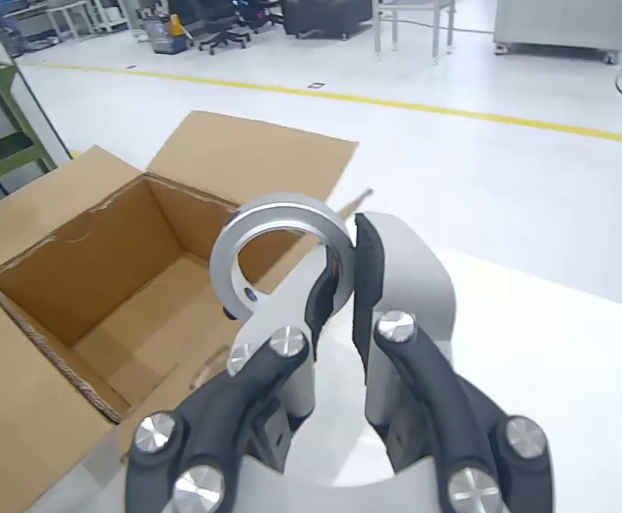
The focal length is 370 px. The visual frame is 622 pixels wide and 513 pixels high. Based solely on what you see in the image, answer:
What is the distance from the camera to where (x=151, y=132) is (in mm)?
2555

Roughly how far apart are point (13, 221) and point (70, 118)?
3145 millimetres

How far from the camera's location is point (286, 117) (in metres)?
2.405

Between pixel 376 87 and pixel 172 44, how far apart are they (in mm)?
2690

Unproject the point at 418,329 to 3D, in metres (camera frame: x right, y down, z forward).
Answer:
(0.025, 0.017, 0.085)

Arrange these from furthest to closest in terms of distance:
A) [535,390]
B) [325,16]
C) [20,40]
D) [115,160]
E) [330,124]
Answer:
1. [20,40]
2. [325,16]
3. [330,124]
4. [115,160]
5. [535,390]

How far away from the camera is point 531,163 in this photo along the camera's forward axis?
1631mm

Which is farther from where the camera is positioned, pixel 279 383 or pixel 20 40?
pixel 20 40

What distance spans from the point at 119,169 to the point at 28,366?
31.9 centimetres

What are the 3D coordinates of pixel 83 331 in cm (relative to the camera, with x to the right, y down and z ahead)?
(-32.3, 10.5, 53.8)

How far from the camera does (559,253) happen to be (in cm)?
122.7

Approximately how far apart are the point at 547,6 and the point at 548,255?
2.386 metres

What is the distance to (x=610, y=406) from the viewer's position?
1.118 ft

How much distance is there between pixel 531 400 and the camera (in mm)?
362

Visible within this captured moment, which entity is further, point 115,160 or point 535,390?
point 115,160

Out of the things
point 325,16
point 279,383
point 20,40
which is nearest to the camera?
point 279,383

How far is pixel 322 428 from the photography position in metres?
0.396

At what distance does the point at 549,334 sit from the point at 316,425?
0.972 feet

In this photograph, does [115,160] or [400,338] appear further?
[115,160]

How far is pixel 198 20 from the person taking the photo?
395.3 cm

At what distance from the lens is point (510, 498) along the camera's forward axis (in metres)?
0.056

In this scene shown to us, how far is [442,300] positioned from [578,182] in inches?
72.69

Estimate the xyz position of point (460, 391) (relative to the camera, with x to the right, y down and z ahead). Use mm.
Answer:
(30, 27, 71)
